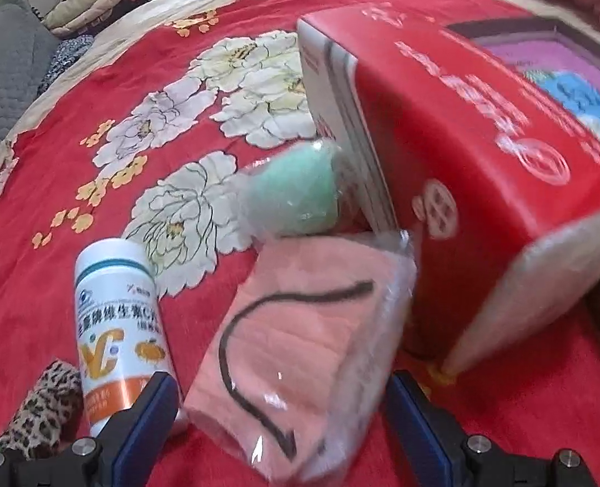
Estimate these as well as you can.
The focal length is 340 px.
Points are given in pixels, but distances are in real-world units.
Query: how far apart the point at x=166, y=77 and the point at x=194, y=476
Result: 0.445 m
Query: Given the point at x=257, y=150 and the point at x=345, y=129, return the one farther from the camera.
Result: the point at x=257, y=150
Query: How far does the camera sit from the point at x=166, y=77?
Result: 0.392 m
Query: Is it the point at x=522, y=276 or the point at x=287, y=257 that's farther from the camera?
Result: the point at x=287, y=257
